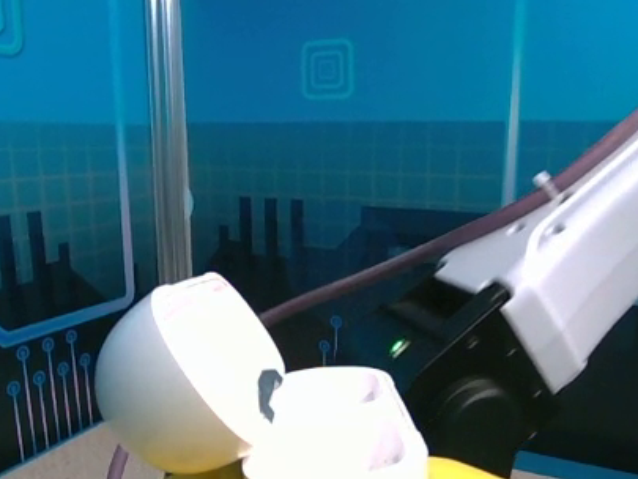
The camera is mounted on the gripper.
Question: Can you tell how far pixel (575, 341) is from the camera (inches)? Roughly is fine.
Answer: 9

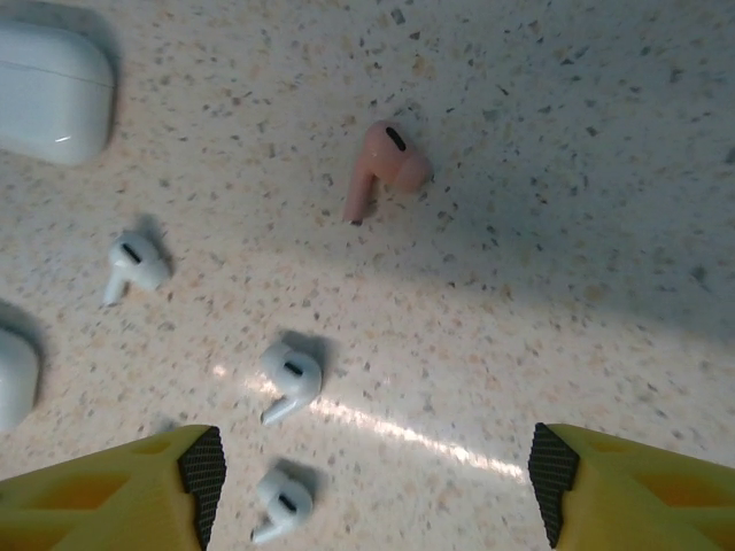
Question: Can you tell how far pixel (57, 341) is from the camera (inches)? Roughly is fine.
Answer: 7

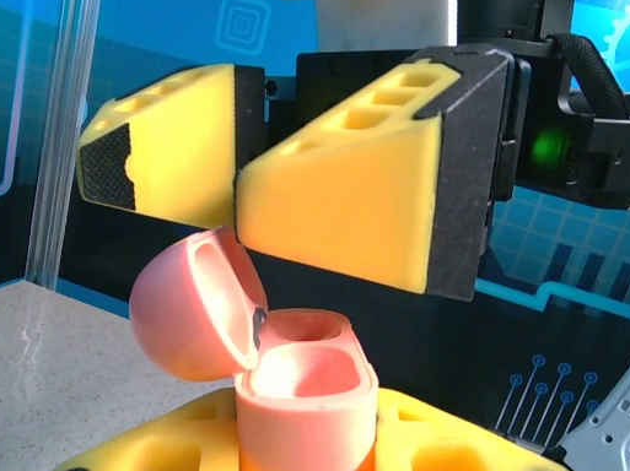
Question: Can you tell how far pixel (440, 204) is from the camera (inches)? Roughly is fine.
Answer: 4

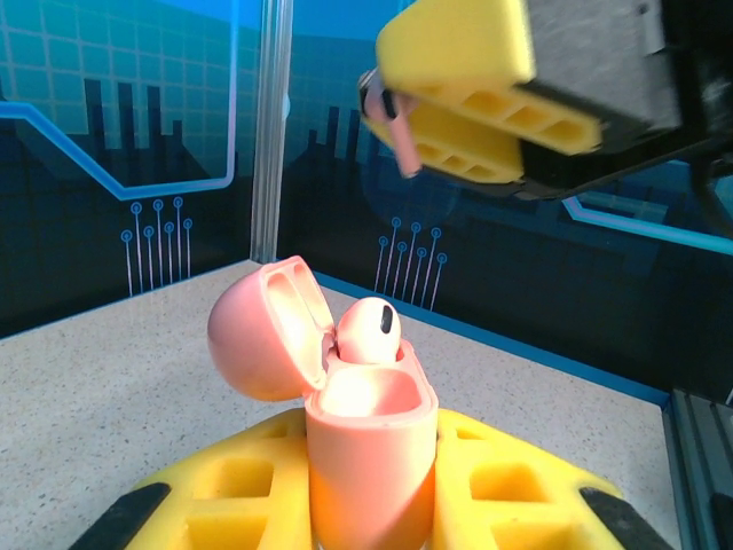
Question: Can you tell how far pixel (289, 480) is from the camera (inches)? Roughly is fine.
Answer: 3

